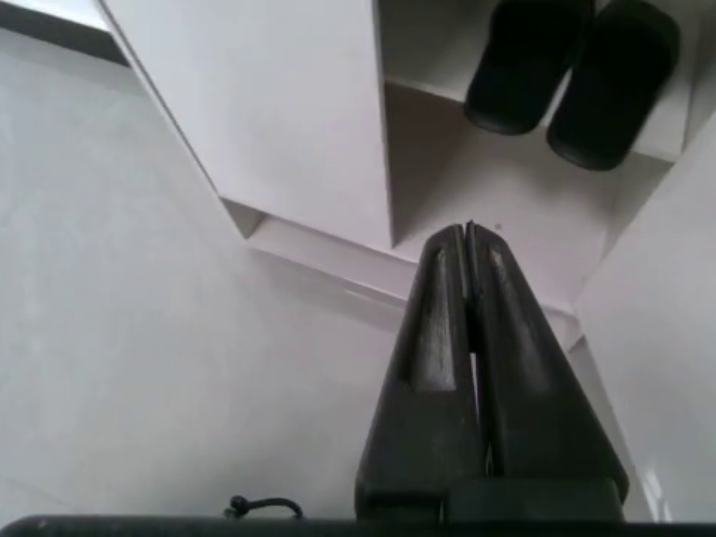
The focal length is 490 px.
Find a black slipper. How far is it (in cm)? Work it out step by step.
Position in the image: (622, 67)
Endpoints: (575, 65), (653, 104)
Size in pixels = √((653 - 575)² + (104 - 65)²) = 87 px
True size ≈ 8.9 cm
Depth = focal length · true size / size in pixels = 490 · 8.9 / 87 = 50.1 cm
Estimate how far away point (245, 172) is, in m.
0.651
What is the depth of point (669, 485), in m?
0.480
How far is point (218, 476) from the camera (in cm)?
73.8
